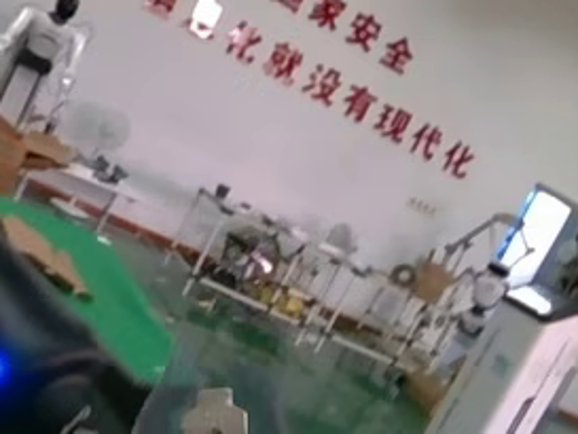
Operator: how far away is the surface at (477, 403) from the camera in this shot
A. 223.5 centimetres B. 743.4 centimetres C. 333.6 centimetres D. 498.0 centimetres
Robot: C
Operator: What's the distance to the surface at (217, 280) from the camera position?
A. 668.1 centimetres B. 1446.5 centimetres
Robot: A
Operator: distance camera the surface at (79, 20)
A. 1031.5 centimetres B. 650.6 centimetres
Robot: B
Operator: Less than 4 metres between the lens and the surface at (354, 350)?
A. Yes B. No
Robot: B
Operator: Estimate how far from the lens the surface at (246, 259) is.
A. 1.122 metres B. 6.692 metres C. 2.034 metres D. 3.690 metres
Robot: B
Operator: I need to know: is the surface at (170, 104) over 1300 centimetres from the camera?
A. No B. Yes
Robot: A
